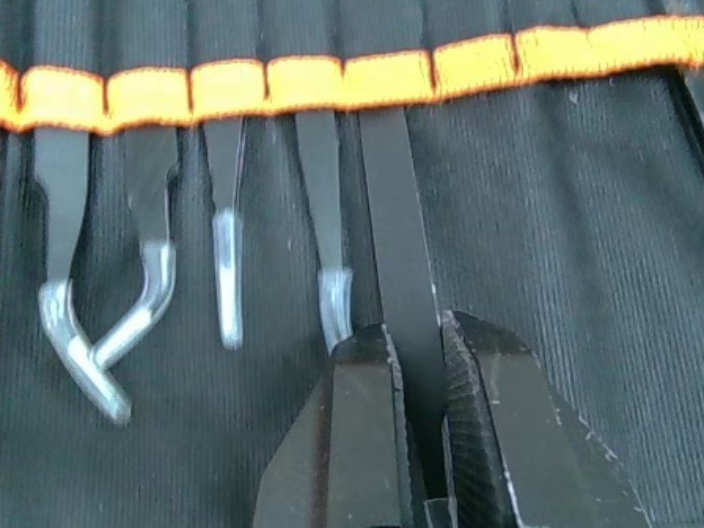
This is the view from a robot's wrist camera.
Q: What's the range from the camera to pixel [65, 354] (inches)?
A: 4 inches.
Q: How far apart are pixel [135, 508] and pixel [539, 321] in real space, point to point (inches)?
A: 3 inches.
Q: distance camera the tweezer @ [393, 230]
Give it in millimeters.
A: 113 millimeters.
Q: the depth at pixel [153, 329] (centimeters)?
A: 11 centimeters.
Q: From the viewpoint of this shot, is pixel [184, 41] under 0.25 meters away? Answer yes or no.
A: Yes.
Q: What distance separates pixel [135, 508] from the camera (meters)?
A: 0.10 meters.
